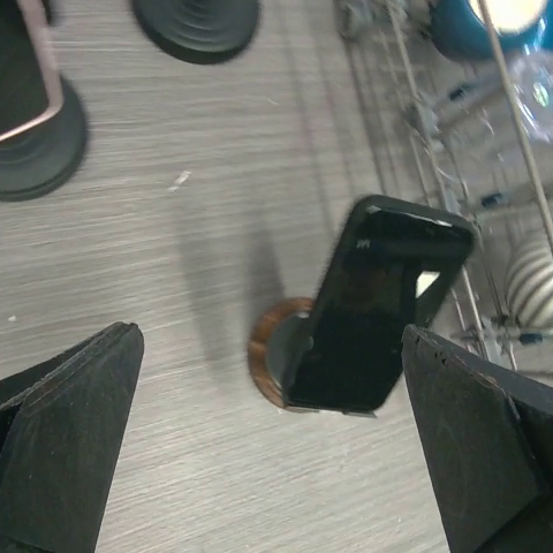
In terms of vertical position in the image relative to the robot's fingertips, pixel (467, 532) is further down.
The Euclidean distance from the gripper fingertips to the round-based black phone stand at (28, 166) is 26 cm.
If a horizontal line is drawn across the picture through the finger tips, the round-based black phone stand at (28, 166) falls above it.
